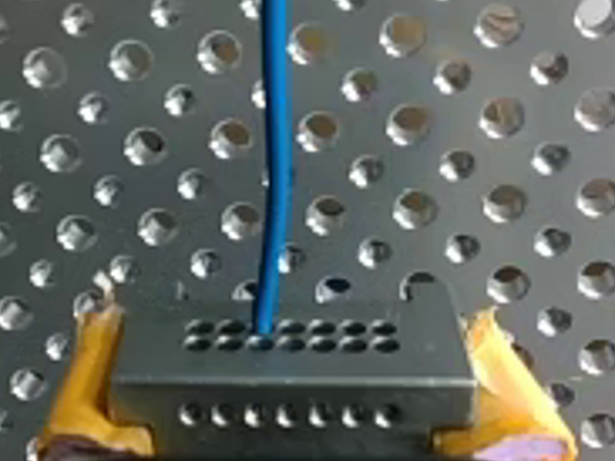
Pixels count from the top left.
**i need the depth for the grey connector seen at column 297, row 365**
approximately 0.111 meters

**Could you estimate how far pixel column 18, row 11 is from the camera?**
approximately 0.220 meters

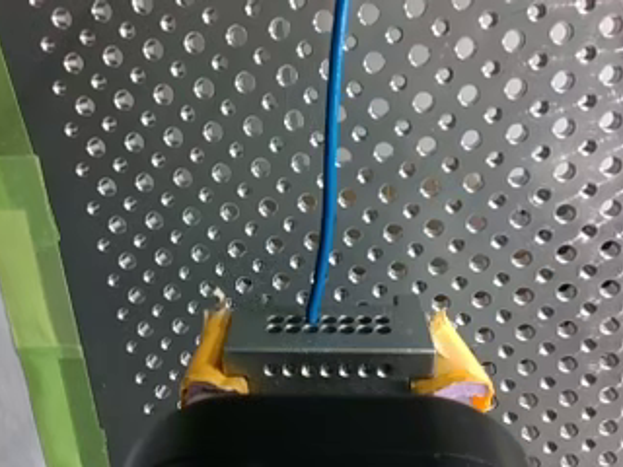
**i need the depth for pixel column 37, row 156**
approximately 0.299 meters

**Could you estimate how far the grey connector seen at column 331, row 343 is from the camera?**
approximately 0.114 meters

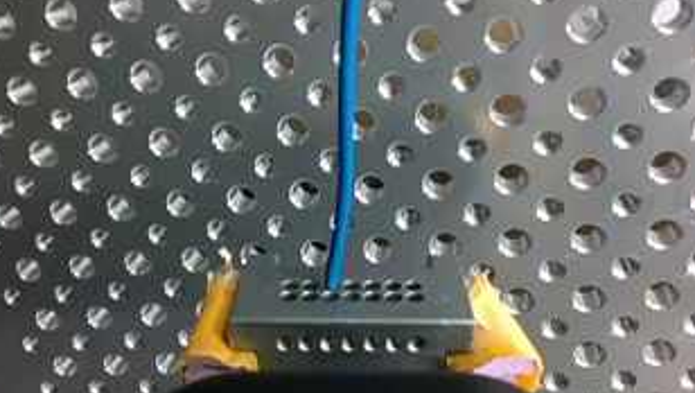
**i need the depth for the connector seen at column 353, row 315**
approximately 0.111 meters

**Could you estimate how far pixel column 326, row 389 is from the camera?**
approximately 0.081 meters

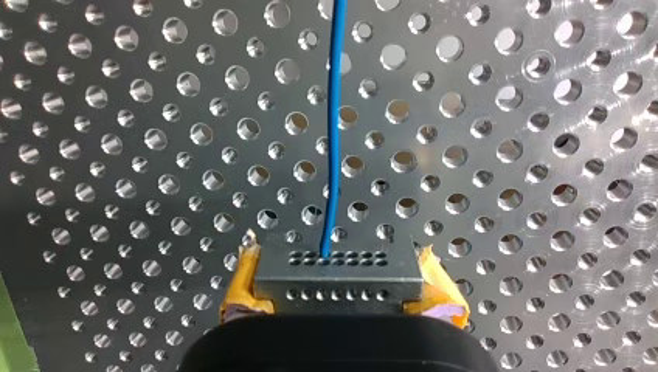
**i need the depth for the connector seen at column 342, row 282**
approximately 0.115 meters

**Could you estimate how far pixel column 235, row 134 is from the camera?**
approximately 0.189 meters

